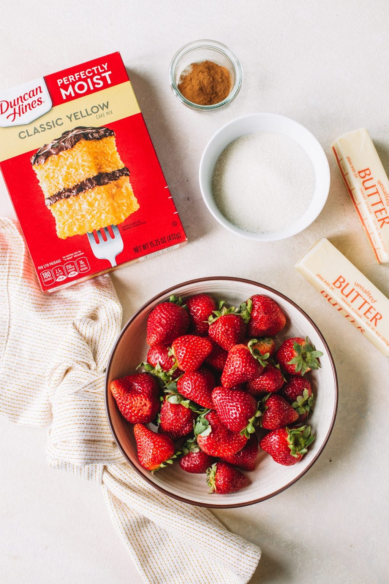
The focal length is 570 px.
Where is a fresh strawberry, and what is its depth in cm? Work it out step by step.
Location: (287, 444)
Opposite edges: (262, 449), (314, 437)
Size in the image = √((314 − 262)² + (449 − 437)²) = 53 px
Physical size ≈ 4.7 cm
Depth = focal length × physical size / size in the image = 570 × 4.7 / 53 = 50.5 cm
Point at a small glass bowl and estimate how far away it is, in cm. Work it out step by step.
Location: (205, 55)
Opposite edges: (171, 61), (242, 79)
Size in the image = √((242 − 171)² + (79 − 61)²) = 73 px
Physical size ≈ 7.3 cm
Depth = focal length × physical size / size in the image = 570 × 7.3 / 73 = 57.0 cm
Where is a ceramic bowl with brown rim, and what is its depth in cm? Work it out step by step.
Location: (264, 464)
Opposite edges: (139, 310), (299, 476)
Size in the image = √((299 − 139)² + (476 − 310)²) = 231 px
Physical size ≈ 21.2 cm
Depth = focal length × physical size / size in the image = 570 × 21.2 / 231 = 52.3 cm
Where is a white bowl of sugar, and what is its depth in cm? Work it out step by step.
Location: (264, 176)
Opposite edges: (204, 151), (323, 203)
Size in the image = √((323 − 204)² + (203 − 151)²) = 130 px
Physical size ≈ 12.4 cm
Depth = focal length × physical size / size in the image = 570 × 12.4 / 130 = 54.4 cm
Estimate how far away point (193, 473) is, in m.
0.536
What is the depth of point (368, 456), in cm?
58.1
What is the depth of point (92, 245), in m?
0.540
